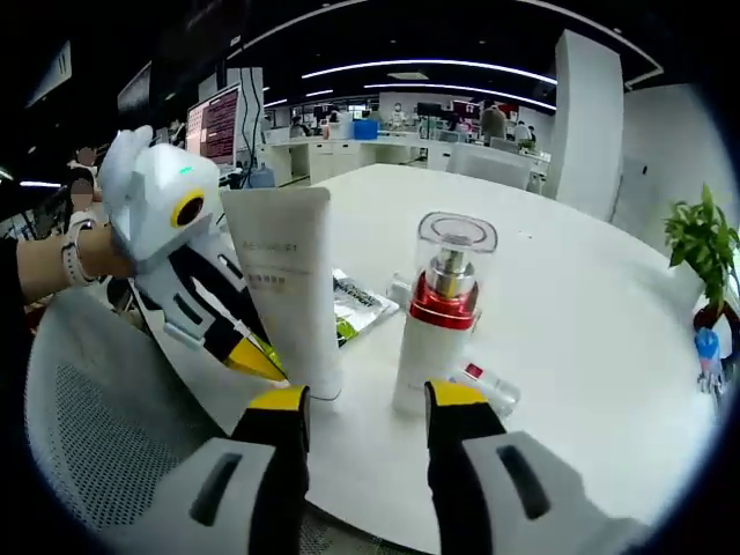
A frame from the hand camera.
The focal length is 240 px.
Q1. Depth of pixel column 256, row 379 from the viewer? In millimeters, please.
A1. 215 mm

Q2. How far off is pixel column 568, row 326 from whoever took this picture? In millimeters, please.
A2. 253 mm

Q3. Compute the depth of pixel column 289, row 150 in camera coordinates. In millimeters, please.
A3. 3436 mm

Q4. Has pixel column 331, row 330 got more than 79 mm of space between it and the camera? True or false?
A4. true

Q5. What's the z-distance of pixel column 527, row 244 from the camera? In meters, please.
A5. 0.442 m

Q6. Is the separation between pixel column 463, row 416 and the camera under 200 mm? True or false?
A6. true

